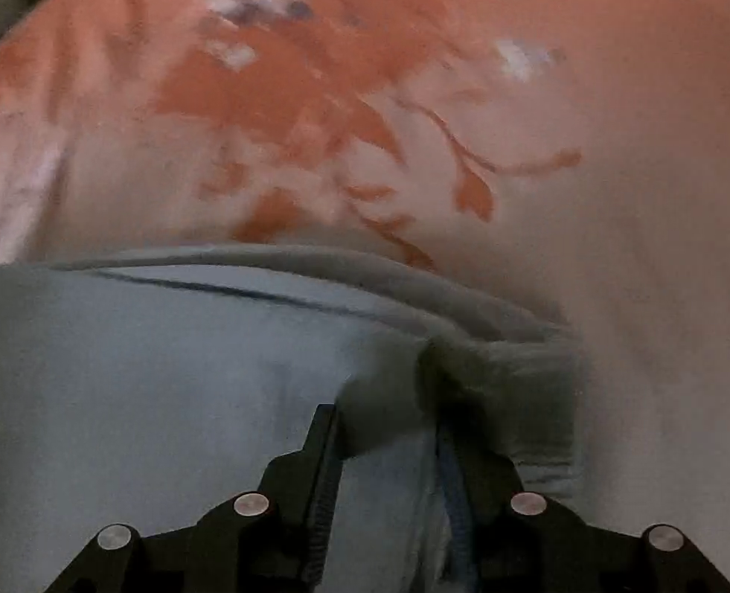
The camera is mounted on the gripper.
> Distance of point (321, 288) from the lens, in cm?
Point (321, 288) sits about 13.8 cm away.
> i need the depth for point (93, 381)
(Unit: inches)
It's 6.0 in away.
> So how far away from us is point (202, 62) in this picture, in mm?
I'd estimate 295 mm.
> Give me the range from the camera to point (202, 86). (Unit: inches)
10.8 in.
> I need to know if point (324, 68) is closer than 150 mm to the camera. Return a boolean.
false
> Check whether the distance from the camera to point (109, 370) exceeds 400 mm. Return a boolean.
false
